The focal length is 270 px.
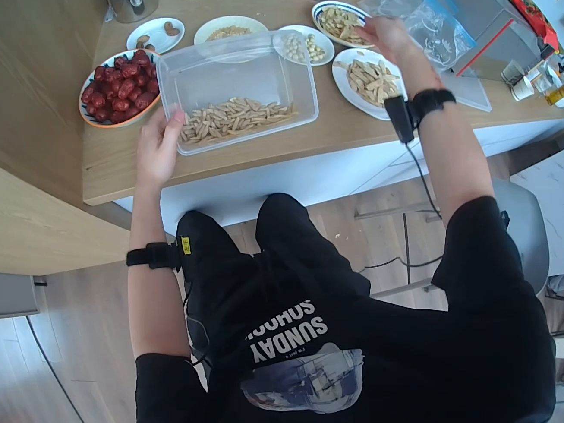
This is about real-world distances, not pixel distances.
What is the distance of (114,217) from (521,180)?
2432mm

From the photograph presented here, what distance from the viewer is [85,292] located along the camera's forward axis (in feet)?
3.456

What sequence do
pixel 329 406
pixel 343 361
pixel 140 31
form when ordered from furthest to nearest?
pixel 140 31 → pixel 343 361 → pixel 329 406

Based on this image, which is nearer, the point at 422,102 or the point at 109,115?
the point at 422,102

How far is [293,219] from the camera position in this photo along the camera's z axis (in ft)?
2.339

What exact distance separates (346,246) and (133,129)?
1.129 m

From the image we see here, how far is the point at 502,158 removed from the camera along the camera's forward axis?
1686 mm

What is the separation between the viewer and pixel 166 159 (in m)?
0.329

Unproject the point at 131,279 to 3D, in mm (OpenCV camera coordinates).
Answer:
(-200, 94, 309)

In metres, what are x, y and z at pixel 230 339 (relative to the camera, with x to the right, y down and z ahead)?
(-0.083, 0.212, 0.397)

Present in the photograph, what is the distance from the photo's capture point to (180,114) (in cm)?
31.7

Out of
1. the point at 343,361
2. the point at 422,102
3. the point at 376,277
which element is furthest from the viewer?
the point at 376,277

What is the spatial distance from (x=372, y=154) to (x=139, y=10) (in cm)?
79.8

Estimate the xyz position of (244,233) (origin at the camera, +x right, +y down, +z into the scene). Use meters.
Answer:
(-0.175, 0.104, 1.240)

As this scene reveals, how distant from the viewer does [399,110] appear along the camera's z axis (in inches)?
13.17

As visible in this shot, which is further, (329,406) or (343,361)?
(343,361)

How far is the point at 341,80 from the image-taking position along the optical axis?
46.7 cm

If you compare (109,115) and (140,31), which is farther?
(140,31)

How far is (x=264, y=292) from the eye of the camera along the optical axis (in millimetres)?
447

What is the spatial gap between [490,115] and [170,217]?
109.6 centimetres

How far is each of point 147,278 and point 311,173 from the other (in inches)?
24.26

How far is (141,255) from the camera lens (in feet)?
1.054

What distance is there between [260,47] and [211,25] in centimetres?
12.9
